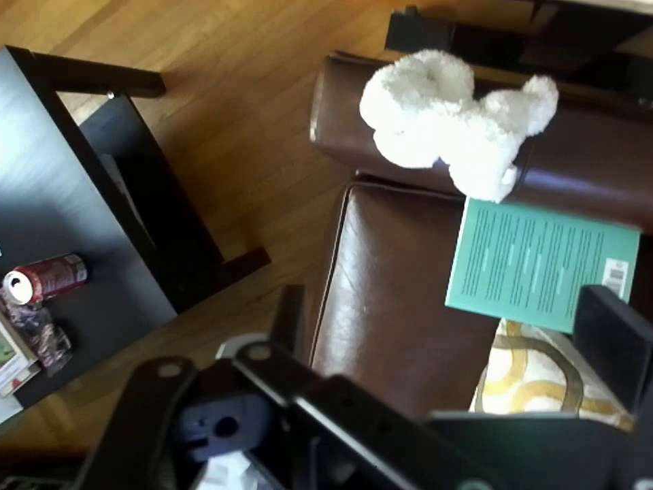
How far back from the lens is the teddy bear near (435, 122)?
0.476 meters.
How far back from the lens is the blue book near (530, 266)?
0.674 meters.
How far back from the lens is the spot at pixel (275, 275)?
1.354 meters.
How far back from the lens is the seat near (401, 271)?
0.769 meters.
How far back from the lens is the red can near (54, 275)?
0.831 meters.
